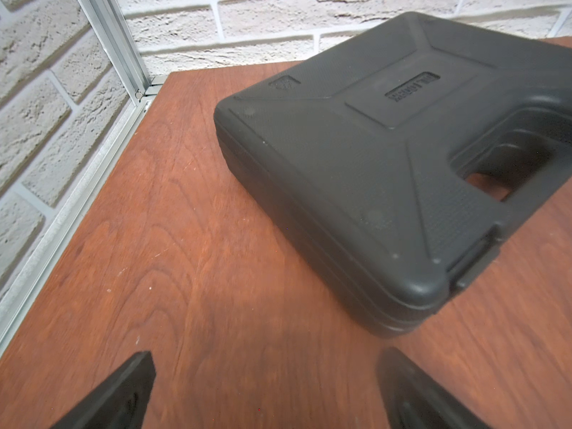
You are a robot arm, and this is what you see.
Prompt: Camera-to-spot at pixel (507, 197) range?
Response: ~0.147 m

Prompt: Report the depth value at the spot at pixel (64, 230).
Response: ~0.253 m

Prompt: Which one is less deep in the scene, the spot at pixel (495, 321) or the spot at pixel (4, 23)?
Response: the spot at pixel (495, 321)

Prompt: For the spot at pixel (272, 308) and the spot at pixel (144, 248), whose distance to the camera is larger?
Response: the spot at pixel (144, 248)

